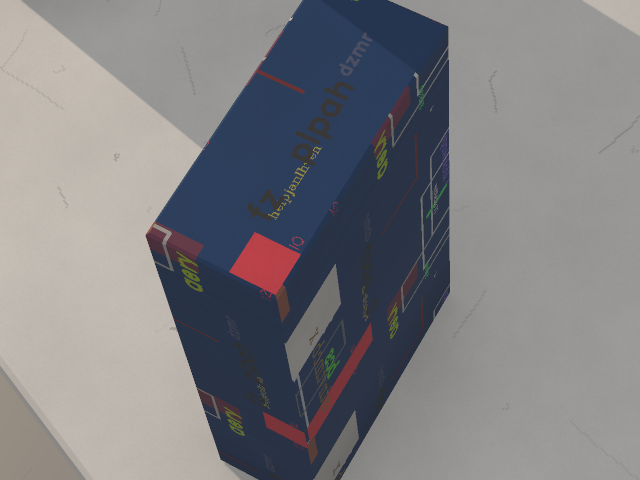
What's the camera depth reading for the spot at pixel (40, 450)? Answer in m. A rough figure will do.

about 1.59 m

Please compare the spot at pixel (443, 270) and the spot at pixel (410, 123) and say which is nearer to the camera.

the spot at pixel (410, 123)

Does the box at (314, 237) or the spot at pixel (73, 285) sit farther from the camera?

the spot at pixel (73, 285)

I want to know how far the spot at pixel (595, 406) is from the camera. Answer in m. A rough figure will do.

about 0.60 m

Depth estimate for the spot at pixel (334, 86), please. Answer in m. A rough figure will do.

about 0.47 m

